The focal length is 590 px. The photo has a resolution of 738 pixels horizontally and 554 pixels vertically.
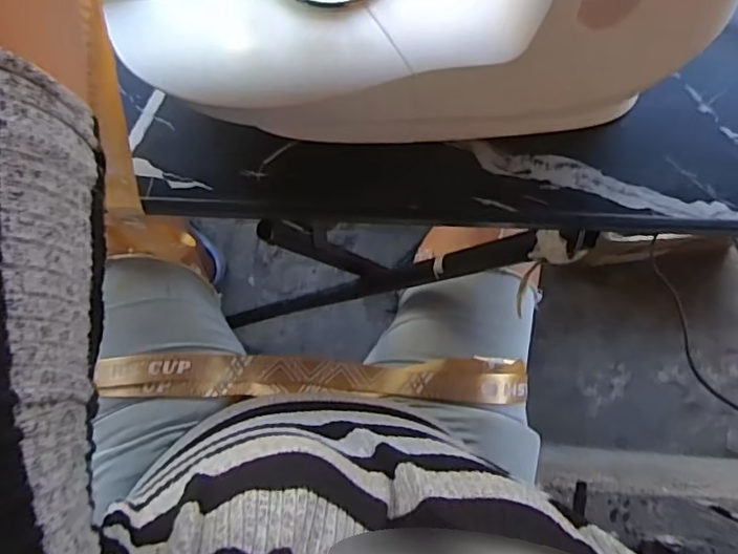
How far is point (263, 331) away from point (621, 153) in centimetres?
77.5

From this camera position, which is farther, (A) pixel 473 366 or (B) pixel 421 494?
(A) pixel 473 366

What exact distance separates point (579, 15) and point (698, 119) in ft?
0.541

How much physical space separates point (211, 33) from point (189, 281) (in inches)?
13.52

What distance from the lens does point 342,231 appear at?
1.110 m

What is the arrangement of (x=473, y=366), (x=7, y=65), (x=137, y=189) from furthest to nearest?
(x=473, y=366), (x=137, y=189), (x=7, y=65)

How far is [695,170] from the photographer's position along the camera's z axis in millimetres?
396

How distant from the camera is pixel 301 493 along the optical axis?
0.246 metres

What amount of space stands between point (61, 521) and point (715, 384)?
1176 mm

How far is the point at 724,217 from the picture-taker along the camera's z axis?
0.389 metres

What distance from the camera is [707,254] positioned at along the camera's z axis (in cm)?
106.3

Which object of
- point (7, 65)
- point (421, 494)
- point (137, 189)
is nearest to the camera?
point (7, 65)

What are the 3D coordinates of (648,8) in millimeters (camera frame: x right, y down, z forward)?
(139, -133, 292)

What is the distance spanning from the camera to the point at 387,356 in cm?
64.8

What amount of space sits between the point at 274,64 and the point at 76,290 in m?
0.217

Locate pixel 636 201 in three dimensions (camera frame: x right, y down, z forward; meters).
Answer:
(0.179, -0.050, 0.392)

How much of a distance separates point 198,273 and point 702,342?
0.923 metres

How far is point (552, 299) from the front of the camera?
3.541 ft

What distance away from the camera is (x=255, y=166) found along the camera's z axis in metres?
0.399

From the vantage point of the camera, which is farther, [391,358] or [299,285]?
[299,285]

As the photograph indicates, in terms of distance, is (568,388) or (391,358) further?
(568,388)

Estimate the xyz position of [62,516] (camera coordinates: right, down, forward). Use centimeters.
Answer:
(-7.2, 5.6, 13.8)

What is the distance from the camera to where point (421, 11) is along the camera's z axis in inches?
12.72
